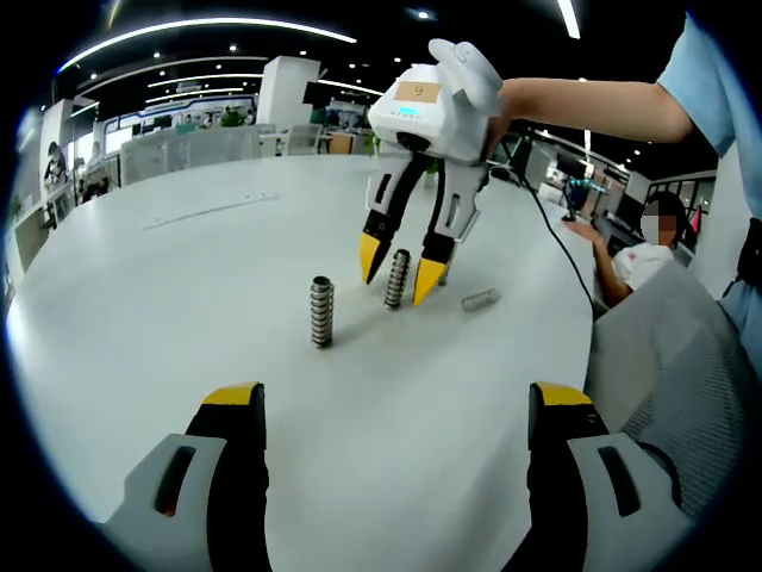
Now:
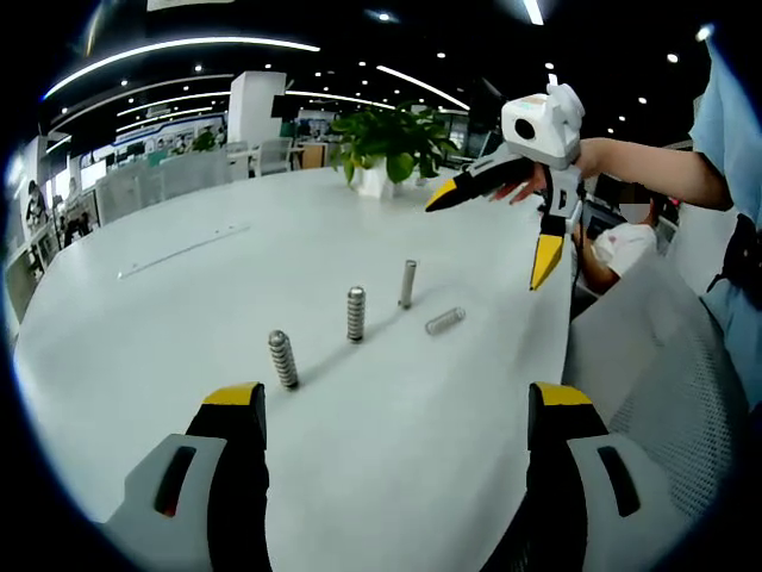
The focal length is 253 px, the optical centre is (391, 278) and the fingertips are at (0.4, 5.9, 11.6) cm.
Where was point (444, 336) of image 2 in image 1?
[479, 315]
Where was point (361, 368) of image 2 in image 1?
[395, 336]
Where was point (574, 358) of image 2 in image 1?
[597, 354]
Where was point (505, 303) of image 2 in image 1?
[537, 290]
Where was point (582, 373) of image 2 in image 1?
[603, 368]
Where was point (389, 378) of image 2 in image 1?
[426, 347]
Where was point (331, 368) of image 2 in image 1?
[365, 332]
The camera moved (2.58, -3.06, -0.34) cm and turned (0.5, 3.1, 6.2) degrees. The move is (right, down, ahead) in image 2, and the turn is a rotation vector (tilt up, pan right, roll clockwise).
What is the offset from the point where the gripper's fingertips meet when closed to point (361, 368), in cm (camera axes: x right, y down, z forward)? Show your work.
Match in image 1: (395, 336)
Lens distortion: too large to triangulate
Estimated depth ≈ 21.3 cm
Right of the camera ≈ -2.6 cm
Down from the camera ≈ 8.0 cm
Offset = (right, down, depth) - fingertips = (-2.6, 8.0, 21.3) - (0.4, 5.9, 11.6) = (-3.0, 2.1, 9.7) cm
Between the fingers? no
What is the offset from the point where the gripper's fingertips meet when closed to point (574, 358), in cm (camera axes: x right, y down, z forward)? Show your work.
Match in image 1: (597, 354)
Lens distortion: too large to triangulate
Estimated depth ≈ 23.8 cm
Right of the camera ≈ 22.4 cm
Down from the camera ≈ 9.7 cm
Offset = (right, down, depth) - fingertips = (22.4, 9.7, 23.8) - (0.4, 5.9, 11.6) = (22.0, 3.8, 12.2) cm
Between the fingers? no
